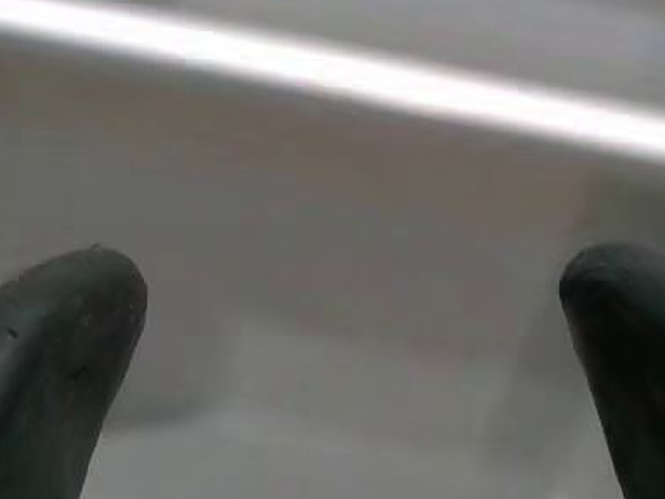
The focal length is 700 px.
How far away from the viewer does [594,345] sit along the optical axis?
0.092 meters

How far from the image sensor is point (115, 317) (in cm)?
8.9

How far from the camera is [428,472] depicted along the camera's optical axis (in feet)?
1.118

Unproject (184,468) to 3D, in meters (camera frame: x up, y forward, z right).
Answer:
(-0.104, 0.324, -0.071)

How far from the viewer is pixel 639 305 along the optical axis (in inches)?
3.27

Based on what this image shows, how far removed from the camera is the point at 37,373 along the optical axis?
2.62 inches

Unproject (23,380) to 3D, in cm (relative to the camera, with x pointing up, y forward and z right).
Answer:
(-1.2, 6.4, -2.9)

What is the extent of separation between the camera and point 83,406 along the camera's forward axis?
7.9 cm

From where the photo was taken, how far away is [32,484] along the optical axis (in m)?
0.066

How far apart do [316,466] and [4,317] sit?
28.6 cm

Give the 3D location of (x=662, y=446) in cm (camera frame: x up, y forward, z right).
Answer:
(-2.2, 7.8, 3.6)

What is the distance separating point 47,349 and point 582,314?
2.70 inches

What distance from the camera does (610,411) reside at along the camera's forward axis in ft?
0.293

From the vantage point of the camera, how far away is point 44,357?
0.068 metres
